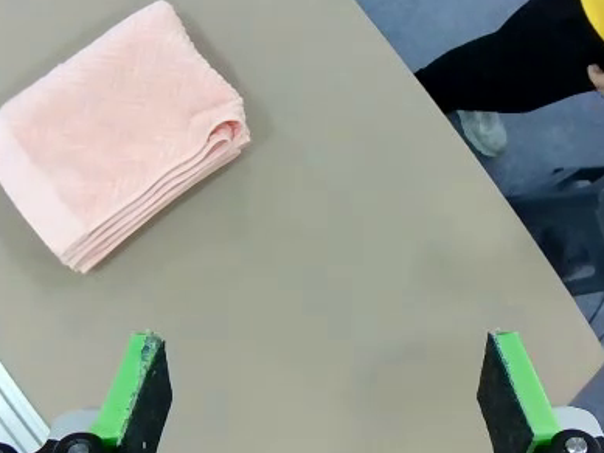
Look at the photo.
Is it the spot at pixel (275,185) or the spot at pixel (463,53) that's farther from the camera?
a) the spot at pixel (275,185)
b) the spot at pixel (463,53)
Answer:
b)
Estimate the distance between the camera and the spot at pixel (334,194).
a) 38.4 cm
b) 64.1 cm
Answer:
b)
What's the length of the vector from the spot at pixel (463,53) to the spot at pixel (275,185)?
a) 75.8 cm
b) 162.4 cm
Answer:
a)
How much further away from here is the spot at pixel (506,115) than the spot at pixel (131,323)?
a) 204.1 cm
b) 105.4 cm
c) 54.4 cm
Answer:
b)
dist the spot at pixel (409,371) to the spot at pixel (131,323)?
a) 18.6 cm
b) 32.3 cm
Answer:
b)
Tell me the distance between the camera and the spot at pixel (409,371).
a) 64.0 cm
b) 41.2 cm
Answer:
a)
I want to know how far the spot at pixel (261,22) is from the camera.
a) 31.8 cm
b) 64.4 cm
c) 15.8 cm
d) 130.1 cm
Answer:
b)
